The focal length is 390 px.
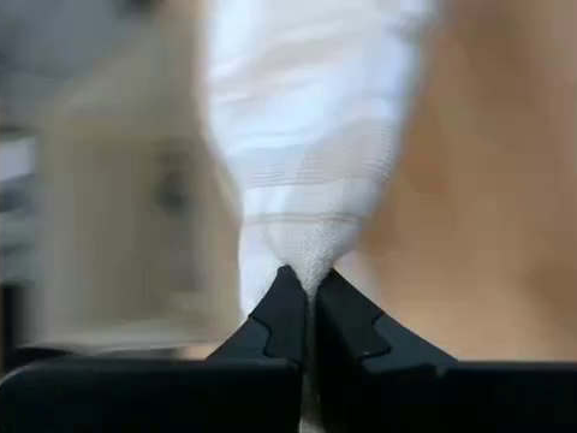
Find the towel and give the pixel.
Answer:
(304, 134)

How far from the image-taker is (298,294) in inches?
3.45

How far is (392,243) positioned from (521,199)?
0.402ft

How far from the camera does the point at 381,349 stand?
63mm

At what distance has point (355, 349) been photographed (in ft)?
0.21

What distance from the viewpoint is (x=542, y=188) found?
343mm

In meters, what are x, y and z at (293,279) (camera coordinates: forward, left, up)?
(0.097, -0.001, -0.016)

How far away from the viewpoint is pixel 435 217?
0.39 meters

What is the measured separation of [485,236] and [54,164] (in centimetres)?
40.5

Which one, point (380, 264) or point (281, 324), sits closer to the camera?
point (281, 324)

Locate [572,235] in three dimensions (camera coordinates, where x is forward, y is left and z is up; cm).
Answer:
(32.9, -23.3, -1.5)

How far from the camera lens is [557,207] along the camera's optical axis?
0.34 m

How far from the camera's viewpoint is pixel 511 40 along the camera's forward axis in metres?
0.36

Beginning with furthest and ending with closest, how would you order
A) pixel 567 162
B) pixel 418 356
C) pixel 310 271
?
pixel 567 162, pixel 310 271, pixel 418 356

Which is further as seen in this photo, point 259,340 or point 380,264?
point 380,264

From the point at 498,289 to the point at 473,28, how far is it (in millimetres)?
248

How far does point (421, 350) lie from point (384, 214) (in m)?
0.37

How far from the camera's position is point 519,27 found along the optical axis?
1.186 feet
